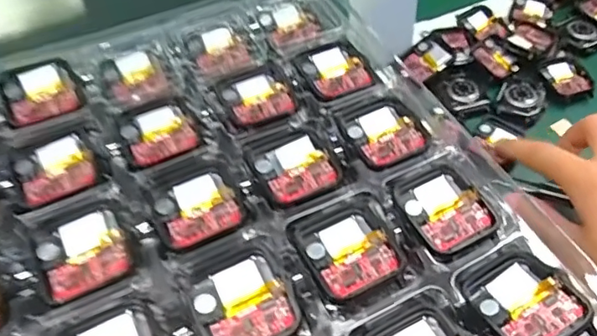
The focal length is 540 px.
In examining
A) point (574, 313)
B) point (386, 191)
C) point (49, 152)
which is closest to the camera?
point (574, 313)

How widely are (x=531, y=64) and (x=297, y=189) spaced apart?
0.889ft

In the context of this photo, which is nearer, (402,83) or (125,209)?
(125,209)

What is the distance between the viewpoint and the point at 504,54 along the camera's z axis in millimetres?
427

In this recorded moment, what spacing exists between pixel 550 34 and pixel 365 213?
11.69 inches

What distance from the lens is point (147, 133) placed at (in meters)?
0.283

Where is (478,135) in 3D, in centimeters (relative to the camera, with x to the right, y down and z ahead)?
(13.3, -2.4, 38.3)

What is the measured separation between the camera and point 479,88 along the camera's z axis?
1.346ft

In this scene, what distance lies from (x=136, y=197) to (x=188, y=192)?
0.023 metres

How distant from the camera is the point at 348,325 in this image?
0.207 meters

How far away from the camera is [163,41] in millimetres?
332

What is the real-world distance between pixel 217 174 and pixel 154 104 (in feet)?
0.200

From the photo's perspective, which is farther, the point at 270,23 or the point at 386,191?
the point at 270,23

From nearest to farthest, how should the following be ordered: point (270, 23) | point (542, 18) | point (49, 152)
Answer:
point (49, 152) → point (270, 23) → point (542, 18)

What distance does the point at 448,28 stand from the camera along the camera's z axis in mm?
463

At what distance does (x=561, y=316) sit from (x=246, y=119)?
17.4 centimetres

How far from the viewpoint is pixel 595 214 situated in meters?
0.284

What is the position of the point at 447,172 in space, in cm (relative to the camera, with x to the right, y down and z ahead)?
(7.1, 0.2, 25.0)

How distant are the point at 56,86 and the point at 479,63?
11.75 inches

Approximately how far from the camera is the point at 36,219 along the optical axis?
251mm

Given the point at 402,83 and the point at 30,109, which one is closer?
the point at 30,109

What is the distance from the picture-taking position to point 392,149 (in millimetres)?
261

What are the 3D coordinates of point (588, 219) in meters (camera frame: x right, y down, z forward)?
(0.165, 0.030, 0.287)
